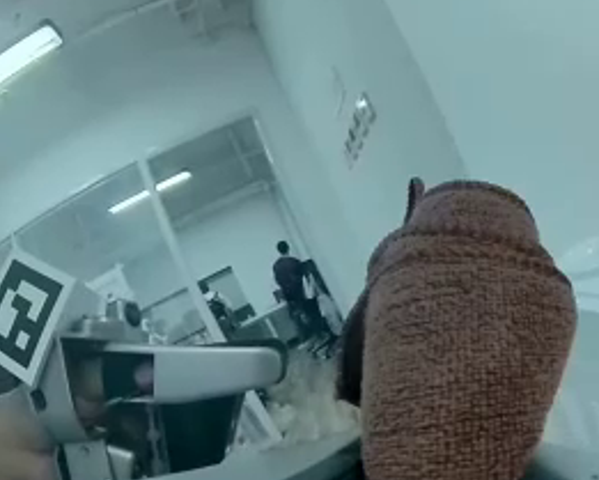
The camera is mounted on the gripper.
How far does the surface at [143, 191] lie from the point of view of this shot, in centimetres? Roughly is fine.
~273 cm
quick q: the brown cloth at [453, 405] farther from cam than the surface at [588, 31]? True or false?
false
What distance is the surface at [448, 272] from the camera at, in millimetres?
~72 mm
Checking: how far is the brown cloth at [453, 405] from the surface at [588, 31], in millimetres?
~1298 mm
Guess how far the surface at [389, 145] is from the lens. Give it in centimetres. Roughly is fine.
~110 cm
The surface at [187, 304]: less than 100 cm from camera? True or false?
false
